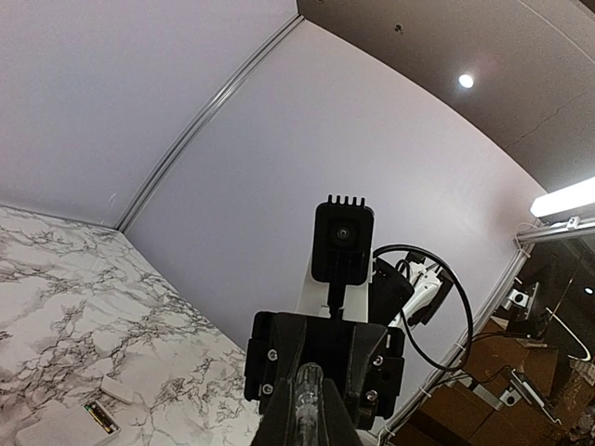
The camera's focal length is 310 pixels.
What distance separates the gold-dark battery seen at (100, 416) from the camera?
0.270 m.
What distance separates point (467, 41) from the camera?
1.610 m.
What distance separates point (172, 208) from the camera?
0.900 m.
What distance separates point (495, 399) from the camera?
0.688 m.
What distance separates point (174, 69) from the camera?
0.695 m.
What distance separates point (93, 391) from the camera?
0.308 m.
